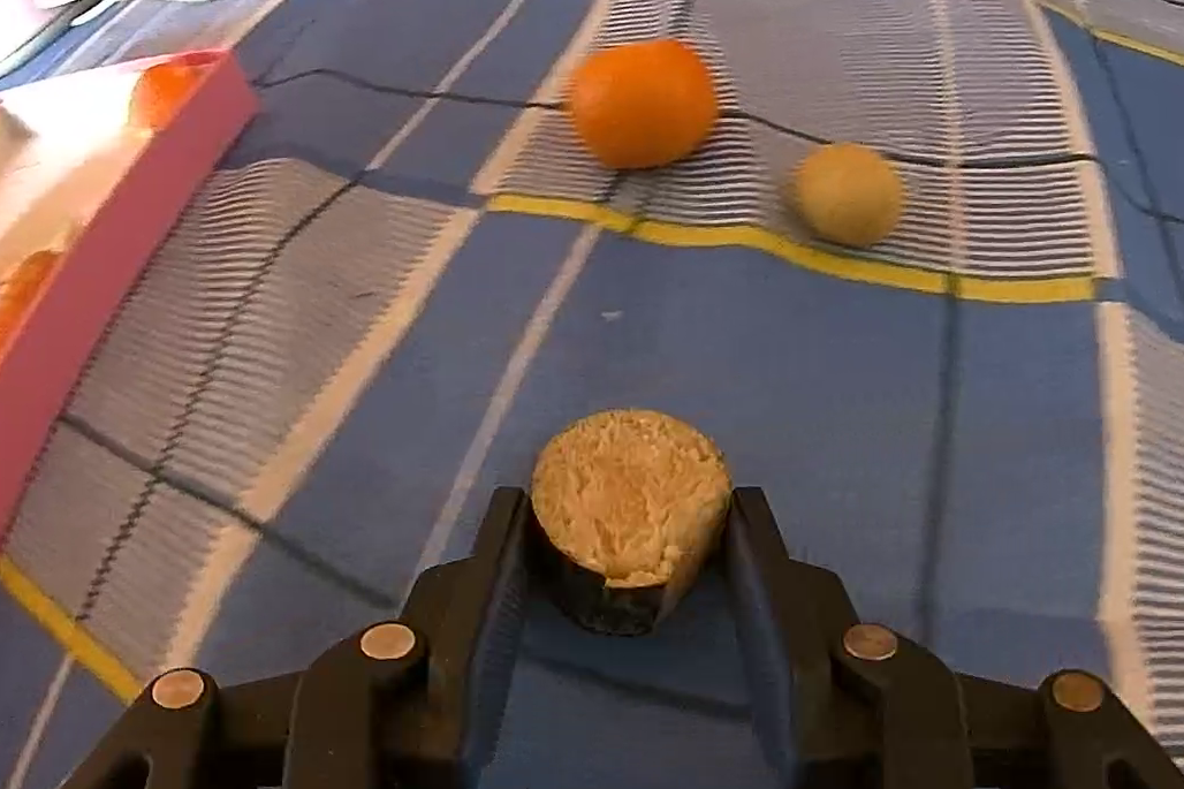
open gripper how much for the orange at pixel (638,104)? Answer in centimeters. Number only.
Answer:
4.0
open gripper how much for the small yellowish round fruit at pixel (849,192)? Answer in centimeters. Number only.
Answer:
2.8
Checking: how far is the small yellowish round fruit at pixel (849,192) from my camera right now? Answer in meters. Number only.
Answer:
0.165
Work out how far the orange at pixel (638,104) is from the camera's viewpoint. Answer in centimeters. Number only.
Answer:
18.1
